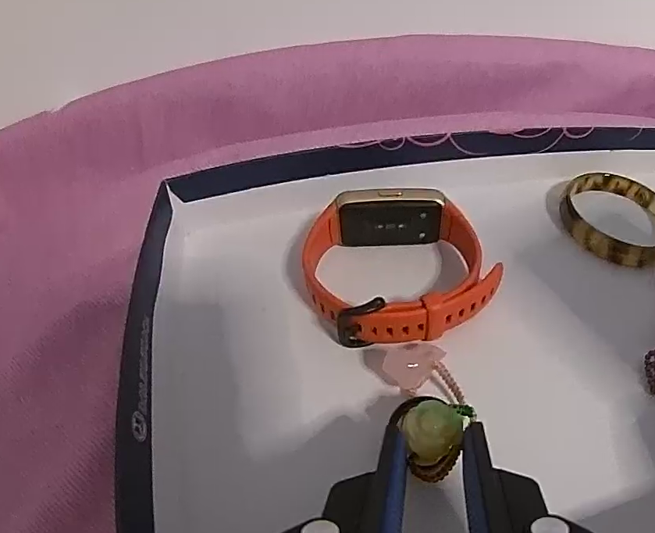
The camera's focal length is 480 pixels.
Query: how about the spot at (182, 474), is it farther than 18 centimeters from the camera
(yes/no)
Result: no
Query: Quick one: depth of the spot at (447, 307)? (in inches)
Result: about 6.1 inches
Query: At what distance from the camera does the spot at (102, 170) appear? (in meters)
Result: about 0.275 meters
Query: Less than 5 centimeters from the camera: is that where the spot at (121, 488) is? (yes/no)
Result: no
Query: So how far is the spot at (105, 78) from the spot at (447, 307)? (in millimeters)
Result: about 253 millimeters
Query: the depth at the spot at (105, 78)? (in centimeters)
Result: about 26.6 centimeters
